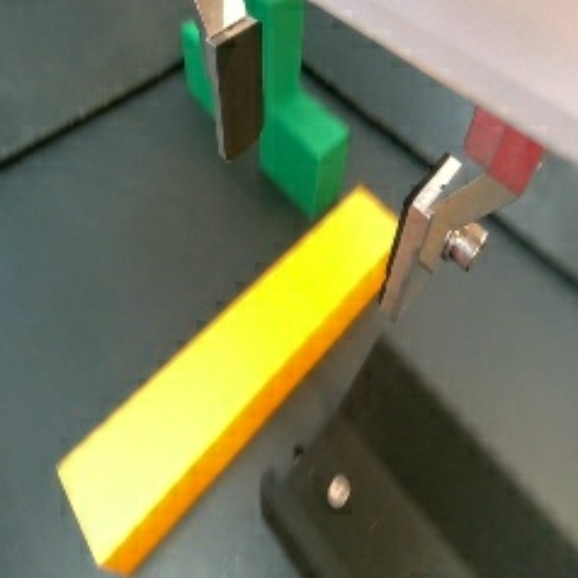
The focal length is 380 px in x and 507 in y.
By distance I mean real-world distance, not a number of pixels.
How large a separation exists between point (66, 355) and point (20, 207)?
4.28 inches

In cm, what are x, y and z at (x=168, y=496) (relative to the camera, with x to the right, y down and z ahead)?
(-5.2, 6.7, 16.3)

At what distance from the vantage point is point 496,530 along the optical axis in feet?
0.56

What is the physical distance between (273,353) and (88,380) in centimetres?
11.1

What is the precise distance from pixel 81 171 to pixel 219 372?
0.636 ft

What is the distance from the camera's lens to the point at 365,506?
188 millimetres

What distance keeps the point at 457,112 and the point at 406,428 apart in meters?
0.20

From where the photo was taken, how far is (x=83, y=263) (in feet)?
0.83

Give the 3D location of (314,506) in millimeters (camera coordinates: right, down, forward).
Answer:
(13, 80, 187)

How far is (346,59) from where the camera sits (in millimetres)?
335

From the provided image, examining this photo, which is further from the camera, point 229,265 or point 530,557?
point 229,265

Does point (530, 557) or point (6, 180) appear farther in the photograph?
point (6, 180)

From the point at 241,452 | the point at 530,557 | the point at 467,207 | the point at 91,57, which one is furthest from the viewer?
the point at 91,57

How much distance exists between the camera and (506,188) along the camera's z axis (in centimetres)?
9.4

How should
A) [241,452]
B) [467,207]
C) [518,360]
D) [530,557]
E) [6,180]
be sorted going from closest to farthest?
[467,207], [530,557], [241,452], [518,360], [6,180]

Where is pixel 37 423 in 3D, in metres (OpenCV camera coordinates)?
(-0.136, 0.055, 0.204)

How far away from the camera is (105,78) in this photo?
1.042ft

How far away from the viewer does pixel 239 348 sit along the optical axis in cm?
19.0

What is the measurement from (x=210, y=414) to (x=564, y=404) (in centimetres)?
20.7

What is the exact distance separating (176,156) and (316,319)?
0.17m

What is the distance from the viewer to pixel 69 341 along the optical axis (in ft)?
0.74

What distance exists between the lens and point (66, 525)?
18.3cm

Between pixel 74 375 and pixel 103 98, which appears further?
pixel 103 98
